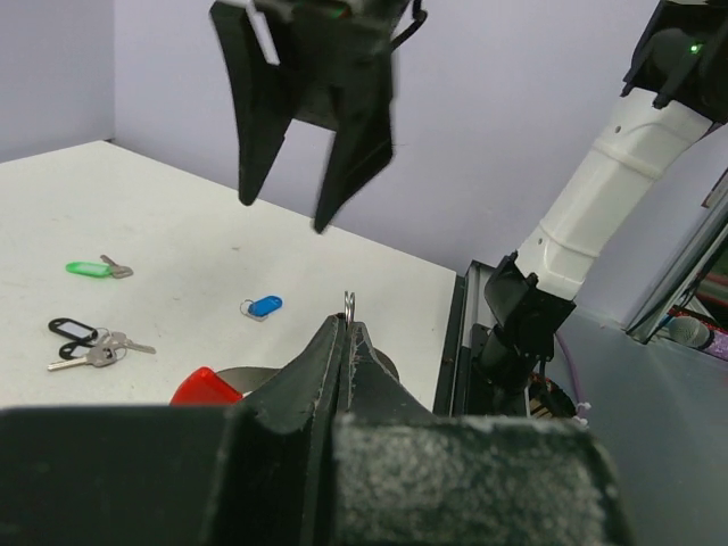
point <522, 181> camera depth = 28.4 inches
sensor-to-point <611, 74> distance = 24.7 inches
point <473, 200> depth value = 29.8 inches
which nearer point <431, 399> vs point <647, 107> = Point <647, 107>
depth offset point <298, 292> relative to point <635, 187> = 7.7 inches
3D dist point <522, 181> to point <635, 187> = 13.4 inches
